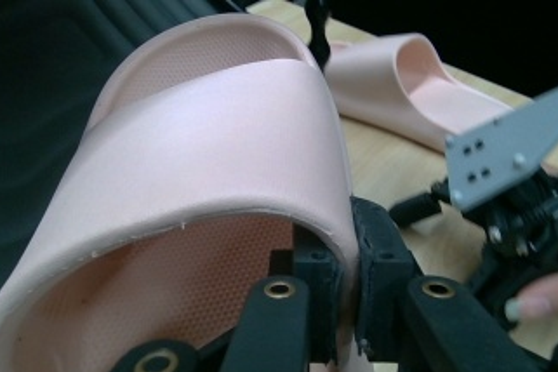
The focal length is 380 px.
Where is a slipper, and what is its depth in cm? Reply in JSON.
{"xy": [395, 91], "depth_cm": 37.2}
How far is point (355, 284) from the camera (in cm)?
8.6
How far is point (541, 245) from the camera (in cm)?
21.5
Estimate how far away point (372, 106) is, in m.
0.398
